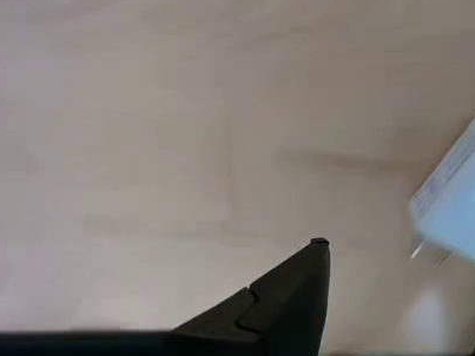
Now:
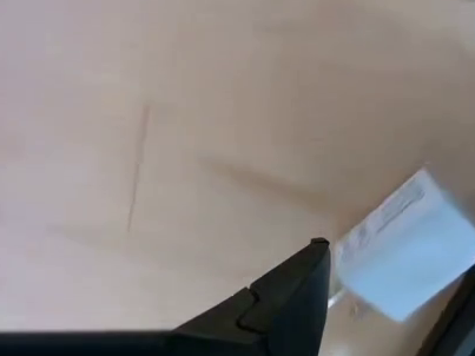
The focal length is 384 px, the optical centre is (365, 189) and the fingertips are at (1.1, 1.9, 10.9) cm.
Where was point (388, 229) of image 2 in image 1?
[454, 180]
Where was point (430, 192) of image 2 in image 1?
out of view
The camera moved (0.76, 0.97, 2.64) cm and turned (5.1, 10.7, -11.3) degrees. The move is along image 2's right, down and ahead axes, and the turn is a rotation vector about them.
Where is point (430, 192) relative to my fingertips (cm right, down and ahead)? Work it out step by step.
In image 1: out of view, so can't triangulate
Estimated depth ≈ 13.1 cm
Right of the camera = (x - centre x) * depth / focal length = (430 - 365) * 13.1 / 384 = 2.2 cm
Down from the camera = (y - centre y) * depth / focal length = (192 - 189) * 13.1 / 384 = 0.1 cm
Offset = (right, down, depth) - fingertips = (2.2, 0.1, 13.1) - (1.1, 1.9, 10.9) = (1.1, -1.8, 2.2) cm
Would closing now pinch that exact spot? no
